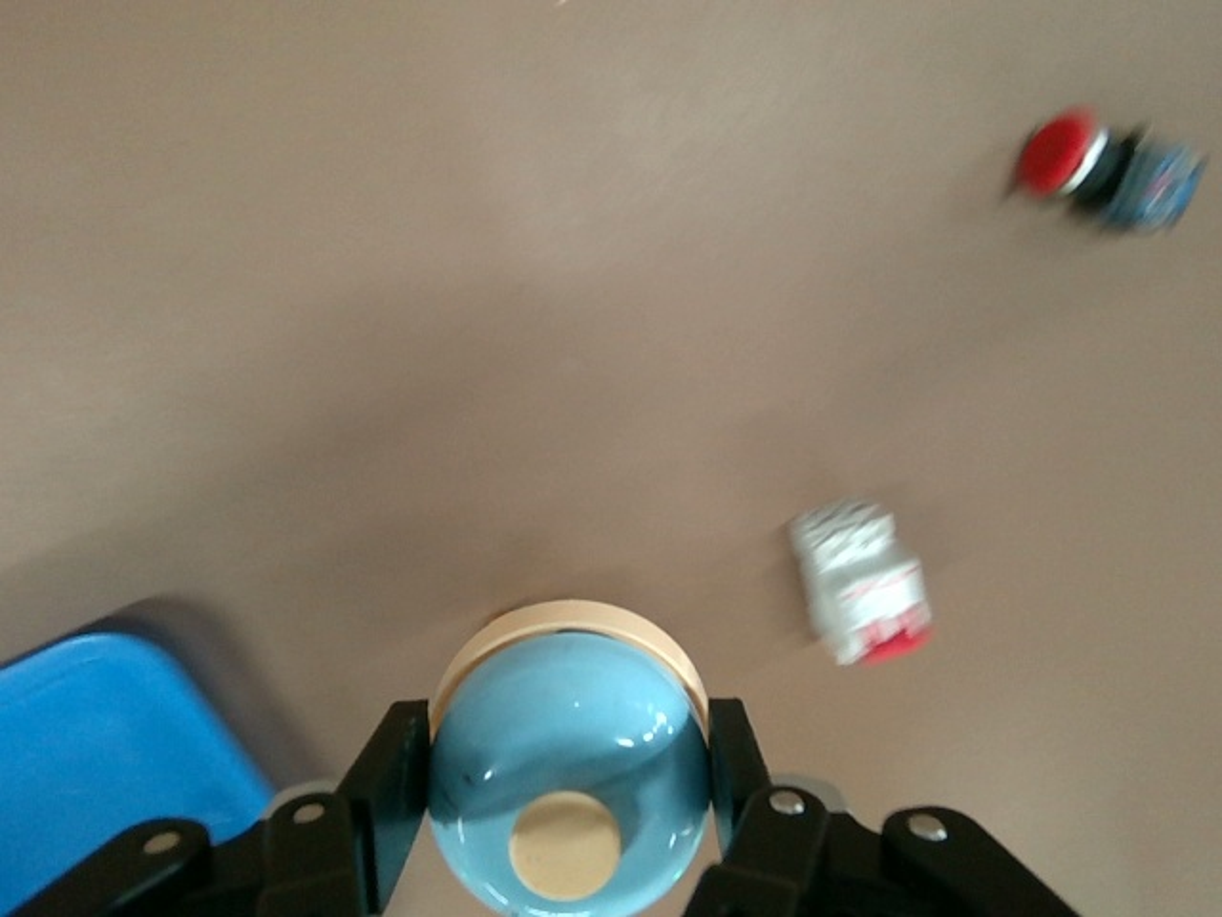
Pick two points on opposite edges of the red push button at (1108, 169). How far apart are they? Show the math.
Physical span ≈ 4.6 cm
Edges: (1087, 219), (1124, 132)
Span in the image = √((1124 - 1087)² + (219 - 132)²) = 95 px
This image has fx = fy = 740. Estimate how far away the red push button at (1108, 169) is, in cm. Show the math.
Distance from the camera = focal length · physical span / span in the image = 740 · 4.6 / 95 = 35.8 cm
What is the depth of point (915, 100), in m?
0.368
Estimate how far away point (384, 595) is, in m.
0.411
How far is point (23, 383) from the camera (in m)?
0.358
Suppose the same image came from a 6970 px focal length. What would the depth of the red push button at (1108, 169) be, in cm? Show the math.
Distance from the camera = focal length · physical span / span in the image = 6970 · 4.6 / 95 = 337.5 cm
